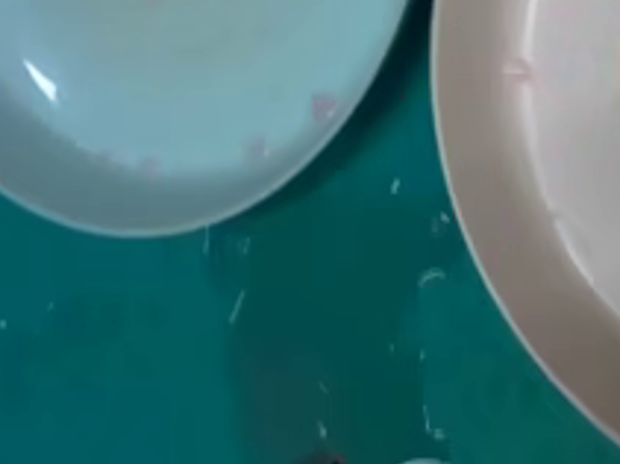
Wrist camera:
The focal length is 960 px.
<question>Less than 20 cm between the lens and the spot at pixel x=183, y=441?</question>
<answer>No</answer>
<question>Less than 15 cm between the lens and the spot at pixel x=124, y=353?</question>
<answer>No</answer>
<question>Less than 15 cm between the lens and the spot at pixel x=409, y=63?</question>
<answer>No</answer>
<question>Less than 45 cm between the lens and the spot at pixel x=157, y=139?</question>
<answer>Yes</answer>
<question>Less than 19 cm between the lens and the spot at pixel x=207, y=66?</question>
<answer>No</answer>
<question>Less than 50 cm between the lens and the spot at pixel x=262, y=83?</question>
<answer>Yes</answer>
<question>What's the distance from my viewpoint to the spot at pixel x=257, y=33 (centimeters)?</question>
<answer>Around 25.4 cm</answer>
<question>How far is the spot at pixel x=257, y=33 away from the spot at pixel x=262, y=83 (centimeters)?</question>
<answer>Around 1.3 cm</answer>
